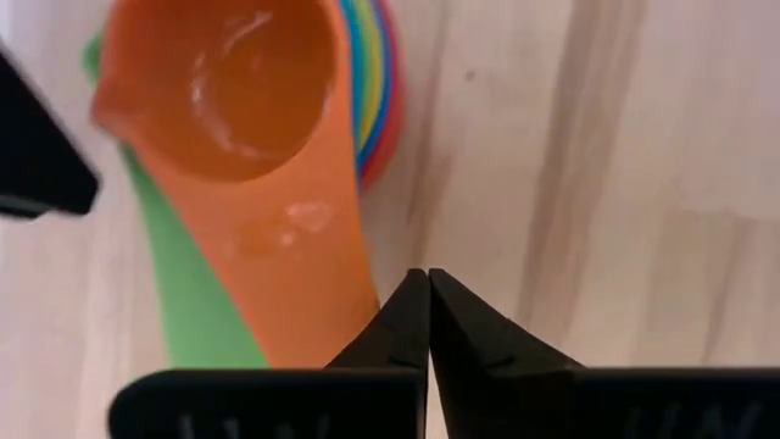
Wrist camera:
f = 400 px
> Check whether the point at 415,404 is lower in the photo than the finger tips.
Yes.
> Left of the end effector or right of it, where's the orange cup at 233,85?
Left.
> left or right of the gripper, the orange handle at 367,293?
Left.
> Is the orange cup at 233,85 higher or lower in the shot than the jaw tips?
Higher.
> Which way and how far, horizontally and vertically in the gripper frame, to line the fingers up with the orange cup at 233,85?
Left: 5.6 cm, up: 5.4 cm.
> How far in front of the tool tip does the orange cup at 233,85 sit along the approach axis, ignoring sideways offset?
2.2 cm.
